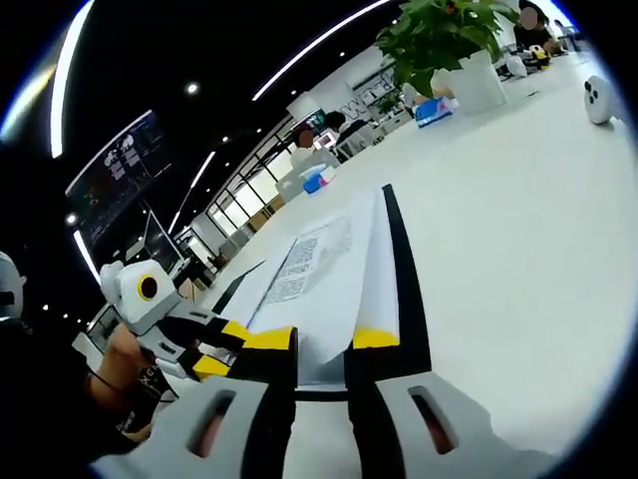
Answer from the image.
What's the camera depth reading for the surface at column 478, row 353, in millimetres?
65
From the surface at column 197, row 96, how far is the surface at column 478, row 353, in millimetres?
3802
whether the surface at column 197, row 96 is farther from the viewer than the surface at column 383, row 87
No.
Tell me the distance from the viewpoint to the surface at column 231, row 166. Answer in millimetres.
5089
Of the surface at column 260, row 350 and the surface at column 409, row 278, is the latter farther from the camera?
Yes.
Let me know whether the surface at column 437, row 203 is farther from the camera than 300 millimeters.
No.
